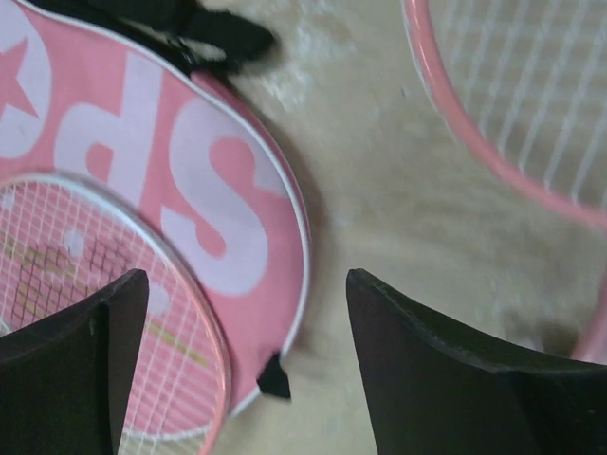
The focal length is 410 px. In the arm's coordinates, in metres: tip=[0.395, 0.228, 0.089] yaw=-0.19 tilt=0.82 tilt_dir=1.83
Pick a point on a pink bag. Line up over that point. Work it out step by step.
Pink bag: at (2, 87)
Spot straight below the gripper: (297, 246)
Gap right in the image: about -0.208 m
Gap up in the image: about 0.090 m
Image right, in the arm's axes = (cos(yaw), sin(yaw)) = (cos(-0.19), sin(-0.19)) = (0.982, -0.189)
Image up, in the arm's axes = (-sin(yaw), cos(yaw)) = (0.189, 0.982)
Move = gap right * image right + gap up * image up = -0.208 * (0.982, -0.189) + 0.090 * (0.189, 0.982) = (-0.187, 0.128) m
Goal = tip + move = (0.395, 0.228) + (-0.187, 0.128) = (0.208, 0.356) m
Distance to move = sqrt((-0.187)^2 + 0.128^2) = 0.227 m
Lined up already (within 0.02 m)? 0.227 >= 0.02, so no
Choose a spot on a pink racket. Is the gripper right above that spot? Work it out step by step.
Pink racket: at (532, 63)
Spot straight below the gripper: (297, 246)
Gap right in the image: about 0.093 m
Gap up in the image: about 0.080 m
Image right, in the arm's axes = (cos(yaw), sin(yaw)) = (cos(-0.19), sin(-0.19)) = (0.982, -0.189)
Image up, in the arm's axes = (-sin(yaw), cos(yaw)) = (0.189, 0.982)
Move = gap right * image right + gap up * image up = 0.093 * (0.982, -0.189) + 0.080 * (0.189, 0.982) = (0.106, 0.061) m
Goal = tip + move = (0.395, 0.228) + (0.106, 0.061) = (0.501, 0.289) m
Distance to move = sqrt(0.106^2 + 0.061^2) = 0.122 m
Lined up (within 0.02 m)? 0.122 >= 0.02, so no
